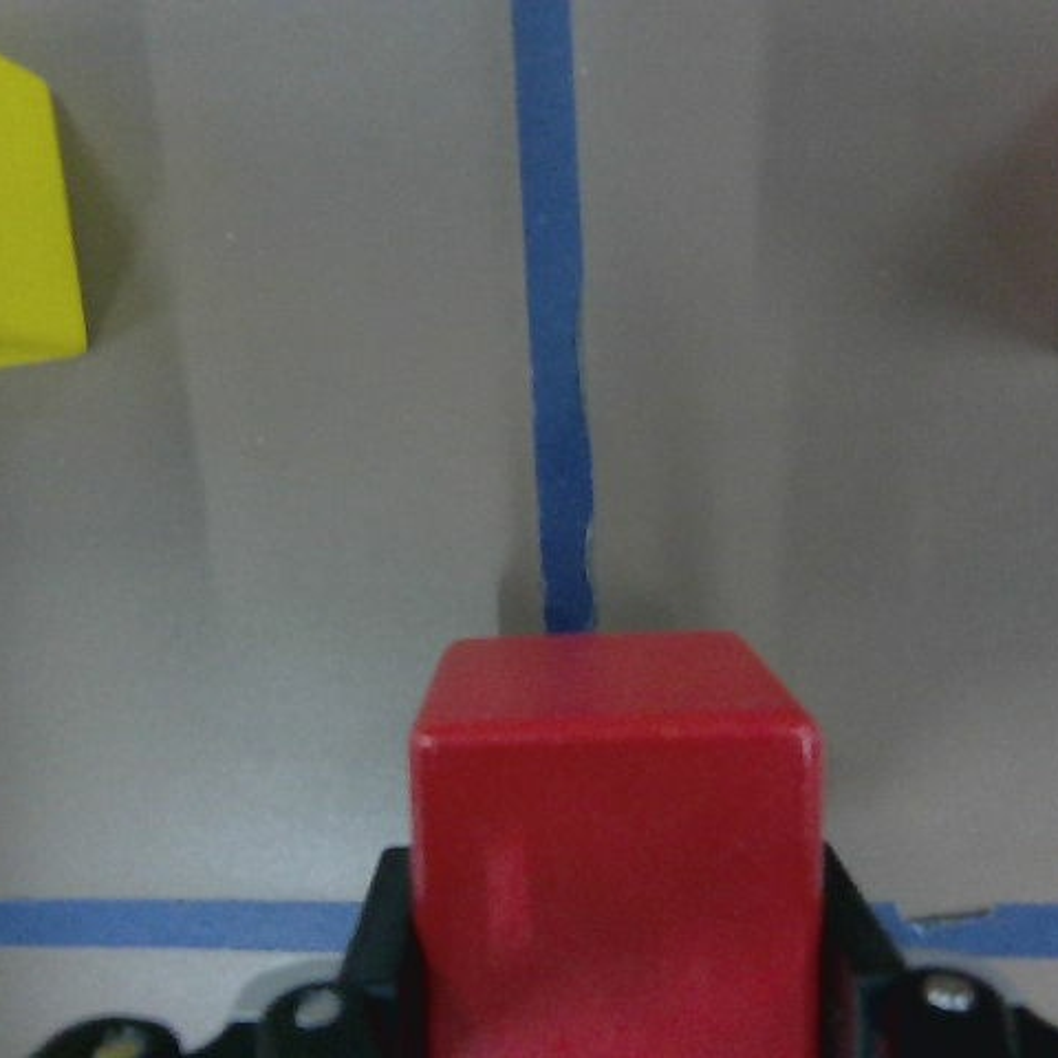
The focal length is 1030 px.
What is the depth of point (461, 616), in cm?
18.5
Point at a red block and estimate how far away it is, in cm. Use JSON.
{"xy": [616, 838], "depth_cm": 12.8}
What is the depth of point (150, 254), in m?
0.185
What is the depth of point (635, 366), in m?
0.176
